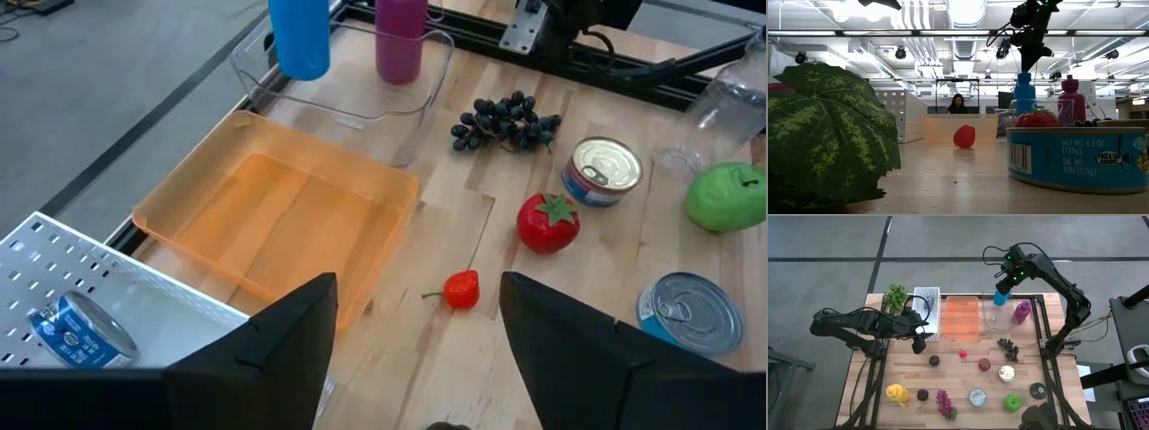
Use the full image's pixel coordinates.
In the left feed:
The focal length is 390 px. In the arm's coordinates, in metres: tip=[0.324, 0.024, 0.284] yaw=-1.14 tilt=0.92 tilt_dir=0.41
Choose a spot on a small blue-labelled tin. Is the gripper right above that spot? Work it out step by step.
Small blue-labelled tin: pixel (75, 331)
Spot straight below the gripper: (392, 412)
Gap right in the picture ≈ -0.261 m
Gap up in the picture ≈ 0.048 m
Picture right, in the arm's axes = (cos(yaw), sin(yaw)) = (cos(-1.14), sin(-1.14)) = (0.418, -0.909)
Picture up, in the arm's axes = (-sin(yaw), cos(yaw)) = (0.909, 0.418)
Move = gap right · picture right + gap up · picture up = -0.261 · (0.418, -0.909) + 0.048 · (0.909, 0.418) = (-0.065, 0.257) m
Goal = tip + move = (0.324, 0.024) + (-0.065, 0.257) = (0.259, 0.281) m
Length of the move = √((-0.065)² + 0.257²) = 0.265 m
Lined up (within 0.02 m)? 0.265 ≥ 0.02, so no
